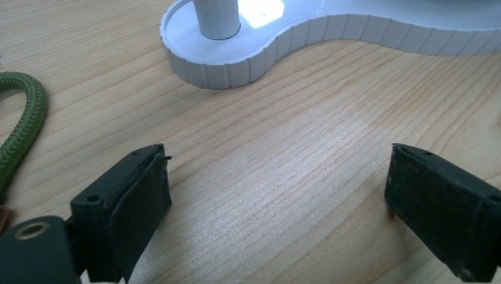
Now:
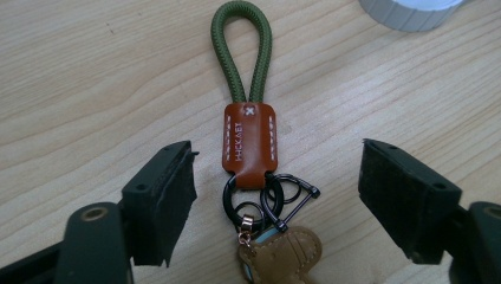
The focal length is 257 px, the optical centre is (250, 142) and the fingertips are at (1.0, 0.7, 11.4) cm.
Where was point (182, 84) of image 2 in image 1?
out of view
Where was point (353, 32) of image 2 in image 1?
[154, 95]
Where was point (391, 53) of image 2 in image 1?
[195, 116]
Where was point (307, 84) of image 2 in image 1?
[78, 166]
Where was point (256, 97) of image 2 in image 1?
out of view
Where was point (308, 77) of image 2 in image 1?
[82, 156]
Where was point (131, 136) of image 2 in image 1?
out of view
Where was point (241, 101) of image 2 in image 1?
out of view
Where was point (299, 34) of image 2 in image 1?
[87, 104]
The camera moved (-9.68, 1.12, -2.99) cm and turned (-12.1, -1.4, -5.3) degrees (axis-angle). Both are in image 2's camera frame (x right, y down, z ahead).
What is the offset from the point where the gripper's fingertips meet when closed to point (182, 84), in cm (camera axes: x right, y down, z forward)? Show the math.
Same point in image 1: out of view, so can't triangulate
Estimated depth ≈ 13.3 cm
Right of the camera = (x − centre x) × depth ÷ focal length = (182 − 250) × 13.3 ÷ 257 = -3.5 cm
Down from the camera = (y − centre y) × depth ÷ focal length = (84 − 142) × 13.3 ÷ 257 = -3.0 cm
From the fingertips = (right, down, depth) − fingertips = (-3.5, -3.0, 13.3) − (1.0, 0.7, 11.4) = (-4.5, -3.7, 1.9) cm
Would closing now pinch that exact spot? no
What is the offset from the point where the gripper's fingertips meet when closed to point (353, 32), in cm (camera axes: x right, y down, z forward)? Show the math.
Same point in image 1: (154, 95)
Lens distortion: small
With the camera's turn undone = (154, 95) rotated by (12.1, 1.4, 5.3) degrees = (162, 27)
Shift in x = 162 − 353 = -191 px
Pixels from centre = 162 − 250 = -88 px
Depth = (focal length × move right − pixels from centre × move ahead) ÷ shift = (257 × (-9.68) − (-88) × (-2.99)) ÷ (-191) = (-2487.76 − 263.12) ÷ (-191) = -2750.88 ÷ (-191) = 14.4 cm
Right of the camera = (x − centre x) × depth ÷ focal length = (353 − 250) × 14.4 ÷ 257 = 5.8 cm
Down from the camera = (y − centre y) × depth ÷ focal length = (32 − 142) × 14.4 ÷ 257 = -6.2 cm
From the fingertips = (right, down, depth) − fingertips = (5.8, -6.2, 14.4) − (1.0, 0.7, 11.4) = (4.8, -6.9, 3.0) cm
Would closing now pinch that exact spot? no
